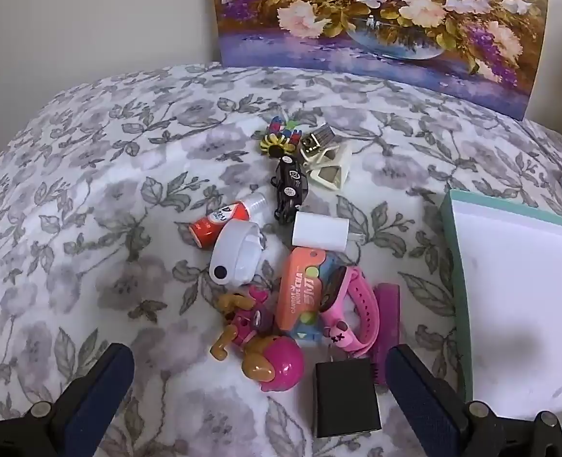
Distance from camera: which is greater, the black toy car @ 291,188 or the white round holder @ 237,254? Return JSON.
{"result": "black toy car"}
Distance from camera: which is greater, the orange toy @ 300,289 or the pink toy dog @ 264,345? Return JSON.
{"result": "orange toy"}
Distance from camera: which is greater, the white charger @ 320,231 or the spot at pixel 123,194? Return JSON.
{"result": "spot at pixel 123,194"}
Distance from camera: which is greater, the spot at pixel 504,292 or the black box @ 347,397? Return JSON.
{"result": "spot at pixel 504,292"}
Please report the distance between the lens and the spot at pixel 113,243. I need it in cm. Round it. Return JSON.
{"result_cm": 27}
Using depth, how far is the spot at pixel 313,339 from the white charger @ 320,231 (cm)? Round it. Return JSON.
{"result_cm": 8}
